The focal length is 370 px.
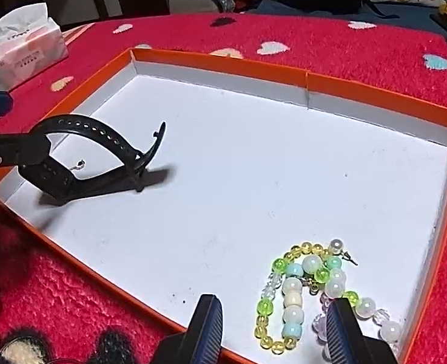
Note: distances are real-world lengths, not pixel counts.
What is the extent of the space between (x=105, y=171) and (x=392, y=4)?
1419mm

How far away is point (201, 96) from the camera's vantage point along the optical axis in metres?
0.308

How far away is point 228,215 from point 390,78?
0.618ft

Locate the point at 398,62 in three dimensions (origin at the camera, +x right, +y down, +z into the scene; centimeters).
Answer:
(15.6, -11.2, 30.1)

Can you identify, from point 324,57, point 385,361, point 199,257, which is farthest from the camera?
point 324,57

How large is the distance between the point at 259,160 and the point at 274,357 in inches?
5.03

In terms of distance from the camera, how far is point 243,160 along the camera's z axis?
0.799 feet

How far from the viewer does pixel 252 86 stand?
28.8 cm

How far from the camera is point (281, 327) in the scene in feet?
0.530

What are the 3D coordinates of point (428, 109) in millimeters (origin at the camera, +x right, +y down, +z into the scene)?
(131, -50, 212)

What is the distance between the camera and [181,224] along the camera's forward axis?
217mm

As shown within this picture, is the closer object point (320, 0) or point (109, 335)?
point (109, 335)

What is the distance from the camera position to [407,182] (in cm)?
20.5

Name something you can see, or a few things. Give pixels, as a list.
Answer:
- bead bracelet (291, 299)

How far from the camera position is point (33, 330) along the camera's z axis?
185 millimetres

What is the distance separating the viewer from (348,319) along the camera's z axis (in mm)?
101

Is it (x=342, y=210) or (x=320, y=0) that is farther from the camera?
(x=320, y=0)

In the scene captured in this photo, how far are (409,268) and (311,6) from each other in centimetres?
129.7
